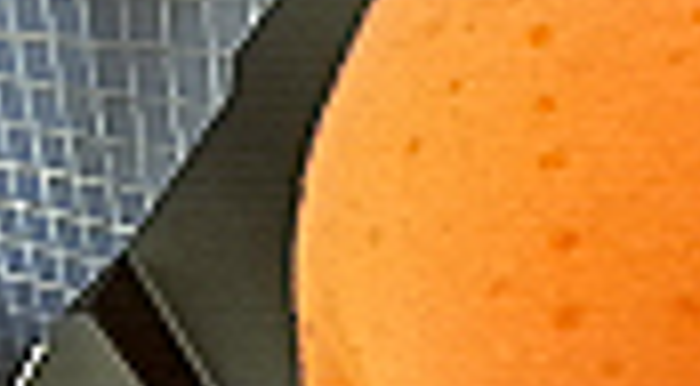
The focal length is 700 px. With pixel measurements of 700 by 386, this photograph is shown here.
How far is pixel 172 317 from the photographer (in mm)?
485

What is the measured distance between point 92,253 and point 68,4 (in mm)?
287

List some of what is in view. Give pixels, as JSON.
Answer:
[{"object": "orange sponge", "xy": [695, 229]}]

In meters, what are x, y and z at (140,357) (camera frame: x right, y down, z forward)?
(-0.136, 0.109, 0.469)

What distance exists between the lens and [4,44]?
83.5cm

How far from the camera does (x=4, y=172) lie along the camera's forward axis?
0.905 metres

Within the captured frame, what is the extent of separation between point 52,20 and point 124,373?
466mm

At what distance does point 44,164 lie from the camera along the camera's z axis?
865 mm

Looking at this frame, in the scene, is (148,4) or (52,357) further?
(148,4)

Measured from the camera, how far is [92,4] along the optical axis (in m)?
0.749

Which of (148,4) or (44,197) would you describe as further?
(44,197)

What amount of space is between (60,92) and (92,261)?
0.666ft

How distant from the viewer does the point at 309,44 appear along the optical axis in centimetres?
33.2

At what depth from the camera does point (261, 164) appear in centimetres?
39.3

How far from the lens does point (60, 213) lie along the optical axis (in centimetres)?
88.0

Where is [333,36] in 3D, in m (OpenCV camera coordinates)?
(-0.006, -0.069, 0.321)

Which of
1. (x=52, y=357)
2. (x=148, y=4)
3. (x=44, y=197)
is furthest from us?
(x=44, y=197)

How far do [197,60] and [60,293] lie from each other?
409 millimetres
